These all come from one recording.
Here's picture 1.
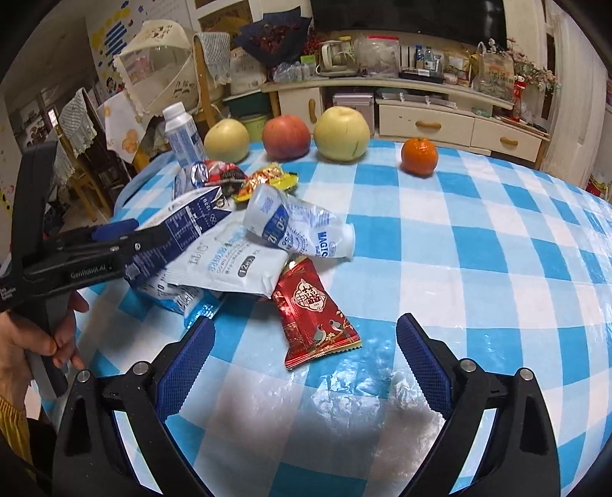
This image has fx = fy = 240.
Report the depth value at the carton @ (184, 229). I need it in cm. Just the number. 19.1
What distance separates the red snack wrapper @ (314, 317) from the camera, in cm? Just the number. 15.1
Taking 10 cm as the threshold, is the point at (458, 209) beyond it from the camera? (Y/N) Y
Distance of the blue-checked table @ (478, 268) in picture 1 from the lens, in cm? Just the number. 17.3
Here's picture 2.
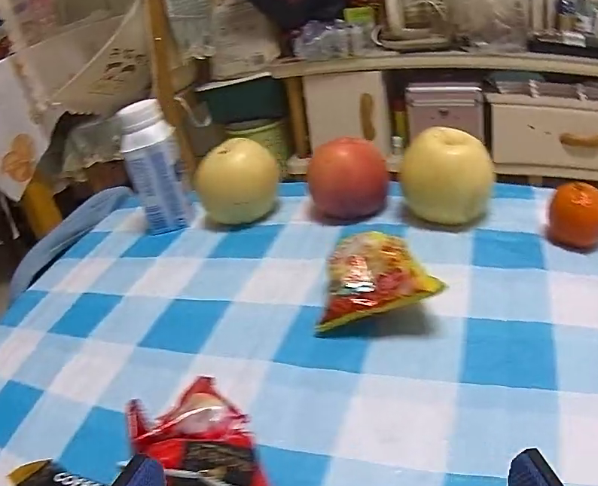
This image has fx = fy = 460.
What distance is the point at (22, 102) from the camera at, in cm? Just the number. 119.2
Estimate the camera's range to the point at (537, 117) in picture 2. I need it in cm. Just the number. 118.0
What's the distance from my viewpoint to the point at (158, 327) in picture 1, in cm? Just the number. 18.0
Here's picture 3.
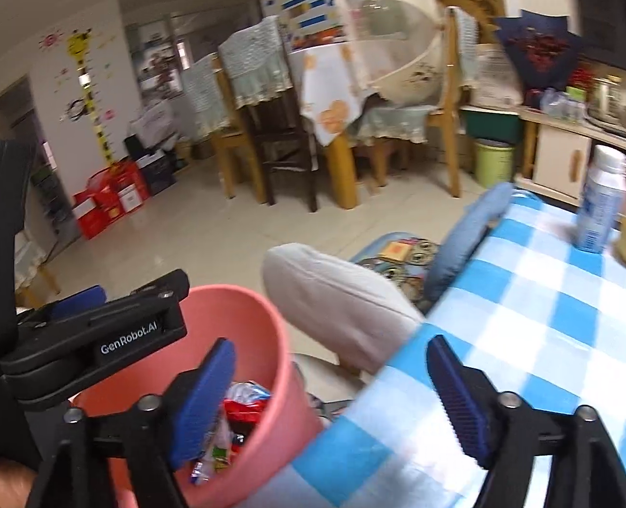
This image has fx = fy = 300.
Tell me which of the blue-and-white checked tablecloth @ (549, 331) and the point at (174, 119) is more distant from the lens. point at (174, 119)
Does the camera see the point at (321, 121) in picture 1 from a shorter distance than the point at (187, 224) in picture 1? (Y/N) N
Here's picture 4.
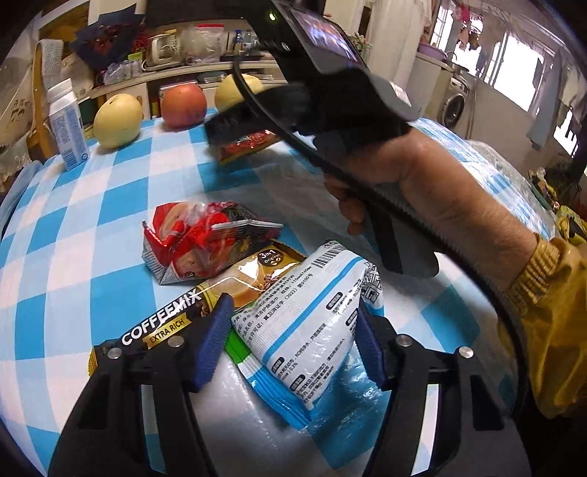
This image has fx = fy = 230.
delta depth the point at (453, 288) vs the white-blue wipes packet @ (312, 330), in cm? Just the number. 6.9
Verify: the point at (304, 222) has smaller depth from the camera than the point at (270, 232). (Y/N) N
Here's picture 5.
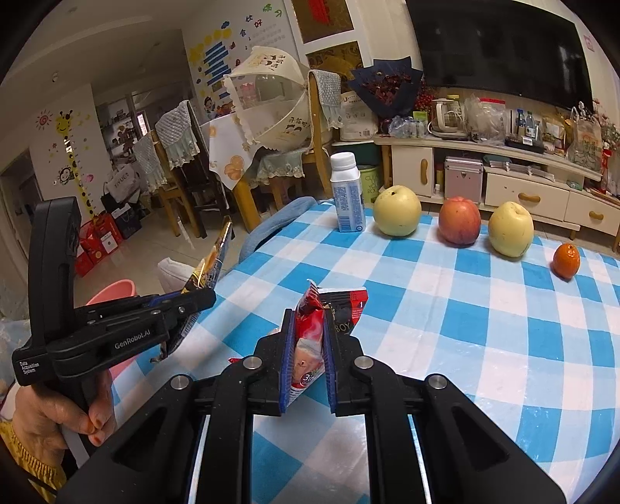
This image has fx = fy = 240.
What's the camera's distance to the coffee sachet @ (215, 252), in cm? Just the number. 20.8
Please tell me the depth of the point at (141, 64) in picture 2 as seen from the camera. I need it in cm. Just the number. 133.8
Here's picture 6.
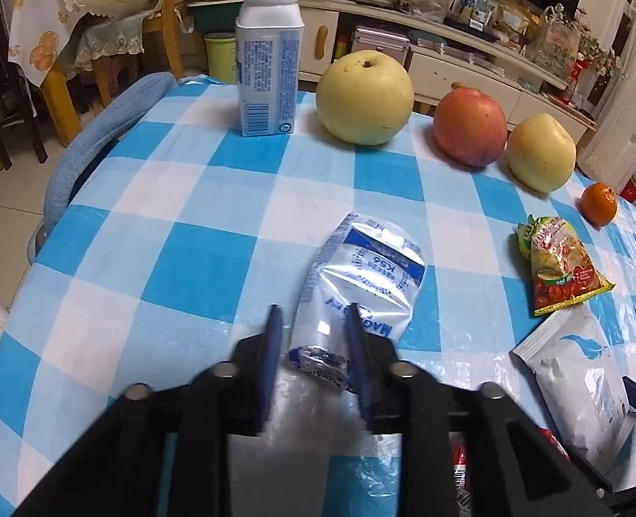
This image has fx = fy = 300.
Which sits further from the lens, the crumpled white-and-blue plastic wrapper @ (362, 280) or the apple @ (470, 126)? apple
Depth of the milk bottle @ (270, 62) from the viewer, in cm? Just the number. 17.7
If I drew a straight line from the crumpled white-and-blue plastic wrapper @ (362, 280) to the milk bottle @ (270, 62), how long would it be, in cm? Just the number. 16.4
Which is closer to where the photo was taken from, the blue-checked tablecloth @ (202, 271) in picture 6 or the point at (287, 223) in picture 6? blue-checked tablecloth @ (202, 271) in picture 6
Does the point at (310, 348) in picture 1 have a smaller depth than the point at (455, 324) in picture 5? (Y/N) Y
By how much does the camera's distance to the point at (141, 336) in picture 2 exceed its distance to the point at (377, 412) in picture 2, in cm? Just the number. 10.1
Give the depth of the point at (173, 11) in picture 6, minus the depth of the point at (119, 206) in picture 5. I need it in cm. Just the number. -161.0
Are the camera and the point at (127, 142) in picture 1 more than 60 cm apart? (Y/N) Y
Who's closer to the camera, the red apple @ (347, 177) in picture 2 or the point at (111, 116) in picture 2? red apple @ (347, 177) in picture 2
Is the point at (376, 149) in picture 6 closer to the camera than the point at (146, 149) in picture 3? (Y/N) Y
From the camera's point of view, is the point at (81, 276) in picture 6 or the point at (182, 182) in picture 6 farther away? point at (182, 182) in picture 6
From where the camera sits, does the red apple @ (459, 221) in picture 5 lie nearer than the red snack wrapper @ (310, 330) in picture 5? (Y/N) N
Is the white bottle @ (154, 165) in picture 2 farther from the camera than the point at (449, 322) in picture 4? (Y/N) Y
